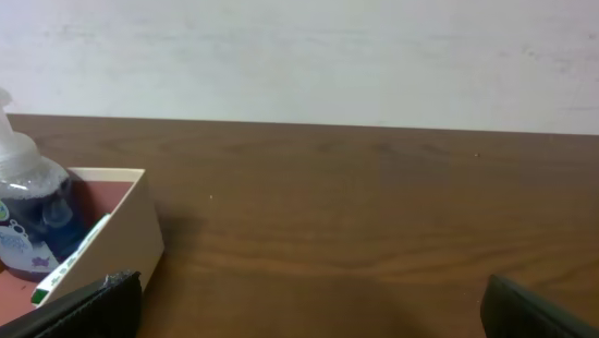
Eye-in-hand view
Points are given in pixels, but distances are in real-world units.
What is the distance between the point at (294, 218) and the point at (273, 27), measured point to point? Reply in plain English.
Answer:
Just about 30.4 cm.
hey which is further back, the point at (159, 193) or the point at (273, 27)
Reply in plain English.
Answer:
My answer is the point at (273, 27).
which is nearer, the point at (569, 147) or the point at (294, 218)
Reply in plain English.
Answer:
I'd say the point at (294, 218).
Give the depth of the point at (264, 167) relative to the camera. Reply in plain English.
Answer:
Roughly 48.7 cm.
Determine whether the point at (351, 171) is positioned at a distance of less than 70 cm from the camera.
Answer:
yes
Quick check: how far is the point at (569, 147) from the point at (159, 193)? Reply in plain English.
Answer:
Roughly 61.2 cm.
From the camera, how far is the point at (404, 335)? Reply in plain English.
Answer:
26.8 cm from the camera.
